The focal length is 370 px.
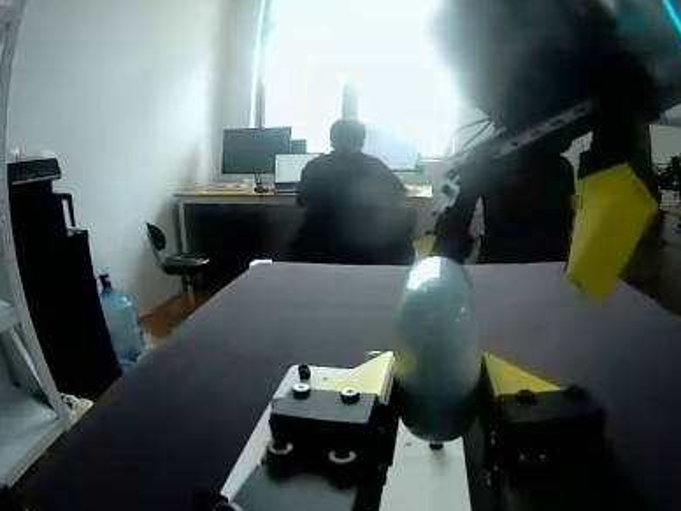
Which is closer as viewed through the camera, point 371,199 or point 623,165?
point 623,165

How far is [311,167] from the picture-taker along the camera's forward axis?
182.8cm

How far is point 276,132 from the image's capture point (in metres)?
2.57

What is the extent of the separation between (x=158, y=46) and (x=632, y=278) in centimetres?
339.3

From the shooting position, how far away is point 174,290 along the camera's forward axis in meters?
2.54

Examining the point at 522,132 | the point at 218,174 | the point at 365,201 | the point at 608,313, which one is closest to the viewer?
the point at 522,132

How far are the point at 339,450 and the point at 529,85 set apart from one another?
0.579ft

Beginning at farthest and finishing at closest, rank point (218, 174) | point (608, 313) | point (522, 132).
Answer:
point (218, 174) → point (608, 313) → point (522, 132)

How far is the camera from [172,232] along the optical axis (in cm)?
248.8

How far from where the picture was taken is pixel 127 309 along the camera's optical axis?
1.53 meters

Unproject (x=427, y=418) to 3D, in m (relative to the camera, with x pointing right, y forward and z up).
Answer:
(0.022, 0.098, -0.048)

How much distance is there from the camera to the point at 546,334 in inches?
15.03

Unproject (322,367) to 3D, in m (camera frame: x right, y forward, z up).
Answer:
(-0.022, 0.357, -0.111)

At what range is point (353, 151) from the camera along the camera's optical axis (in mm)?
1780

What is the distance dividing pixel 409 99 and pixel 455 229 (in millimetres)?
2721

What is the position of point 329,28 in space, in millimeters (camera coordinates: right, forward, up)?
(-188, 2596, 1797)

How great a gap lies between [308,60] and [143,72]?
1.36 metres

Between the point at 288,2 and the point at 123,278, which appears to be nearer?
the point at 123,278

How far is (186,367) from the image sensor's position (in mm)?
369

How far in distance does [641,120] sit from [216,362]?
16.25 inches

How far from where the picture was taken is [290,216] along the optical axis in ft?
8.58

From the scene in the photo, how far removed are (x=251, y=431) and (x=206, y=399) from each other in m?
0.07
